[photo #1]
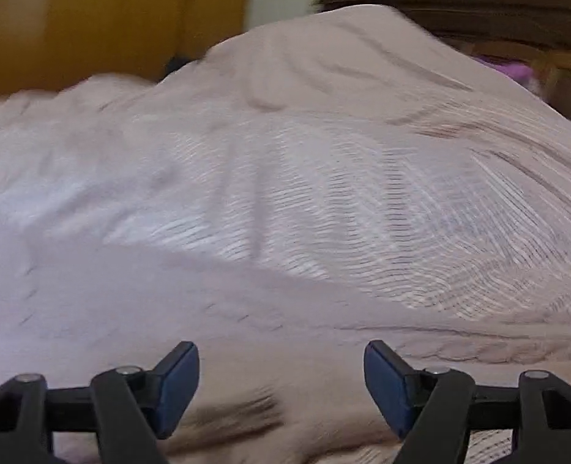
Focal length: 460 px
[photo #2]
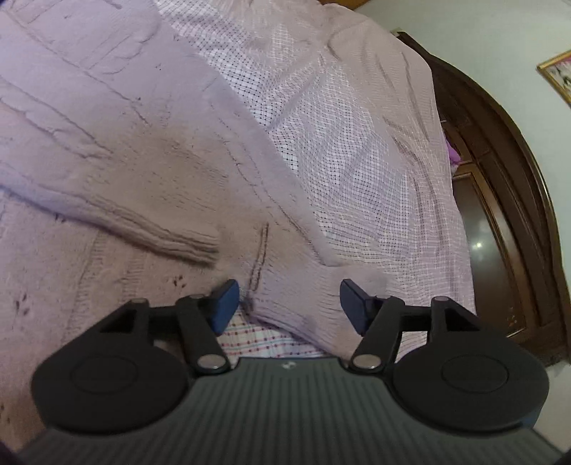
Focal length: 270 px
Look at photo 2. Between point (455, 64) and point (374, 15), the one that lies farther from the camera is point (374, 15).
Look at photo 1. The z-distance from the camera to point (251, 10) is 314.1 cm.
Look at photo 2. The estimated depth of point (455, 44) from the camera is 152.8 cm.
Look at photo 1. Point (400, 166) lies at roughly 51.9 cm from the camera.
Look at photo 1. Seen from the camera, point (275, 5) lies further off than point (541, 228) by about 246.5 cm.
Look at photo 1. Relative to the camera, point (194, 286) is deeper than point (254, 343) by 6.0 cm.
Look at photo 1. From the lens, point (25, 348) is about 21.3 cm away.
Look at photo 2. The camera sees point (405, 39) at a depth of 168.8 cm.
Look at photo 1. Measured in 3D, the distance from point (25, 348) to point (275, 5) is 316.7 cm.
